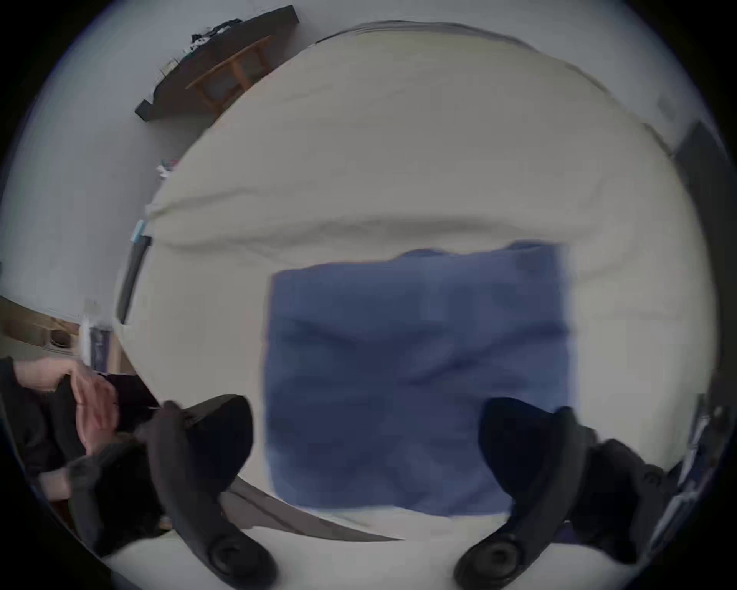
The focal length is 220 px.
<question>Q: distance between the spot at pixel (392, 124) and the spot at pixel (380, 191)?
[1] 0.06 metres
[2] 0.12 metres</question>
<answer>2</answer>
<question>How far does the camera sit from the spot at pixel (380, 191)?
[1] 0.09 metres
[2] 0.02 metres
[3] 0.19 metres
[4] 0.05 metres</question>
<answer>3</answer>
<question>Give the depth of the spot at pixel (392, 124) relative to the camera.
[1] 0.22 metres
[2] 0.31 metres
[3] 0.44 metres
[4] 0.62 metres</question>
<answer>1</answer>
